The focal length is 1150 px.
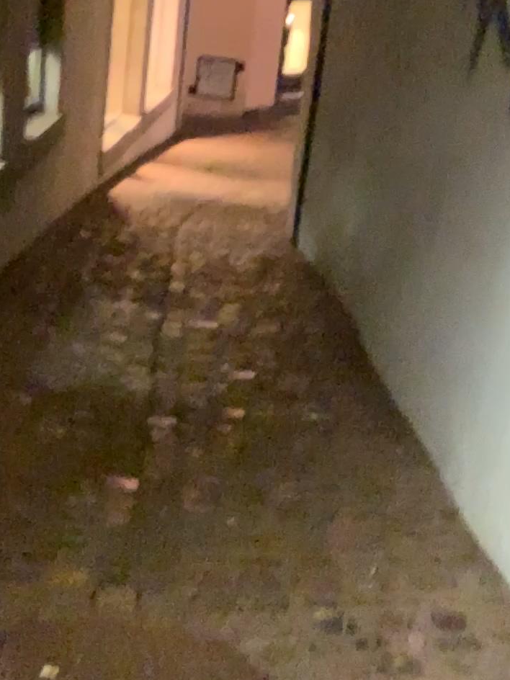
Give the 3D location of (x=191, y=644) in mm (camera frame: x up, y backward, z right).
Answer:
(-650, -2506, -138)

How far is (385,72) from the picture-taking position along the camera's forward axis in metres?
4.70

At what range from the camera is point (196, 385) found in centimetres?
411

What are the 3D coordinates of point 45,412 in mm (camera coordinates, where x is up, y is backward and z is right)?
(-230, -3668, -668)

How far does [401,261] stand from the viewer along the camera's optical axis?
13.8ft

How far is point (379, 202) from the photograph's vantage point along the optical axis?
4.65 m

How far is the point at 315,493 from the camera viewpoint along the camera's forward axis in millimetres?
3309

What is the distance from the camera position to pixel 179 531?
9.86ft

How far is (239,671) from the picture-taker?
2.42 meters

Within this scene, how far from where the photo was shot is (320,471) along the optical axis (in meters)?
3.46

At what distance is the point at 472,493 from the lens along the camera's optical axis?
3150 mm
